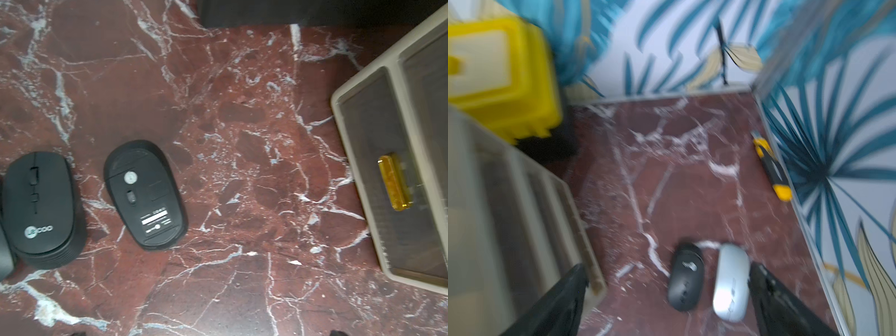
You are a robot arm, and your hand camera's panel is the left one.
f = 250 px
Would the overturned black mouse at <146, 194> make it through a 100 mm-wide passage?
yes

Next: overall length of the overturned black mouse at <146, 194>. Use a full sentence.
The longest side of the overturned black mouse at <146, 194> is approximately 95 mm.

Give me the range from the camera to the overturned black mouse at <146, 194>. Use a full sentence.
Looking through the camera, the overturned black mouse at <146, 194> is about 223 mm away.

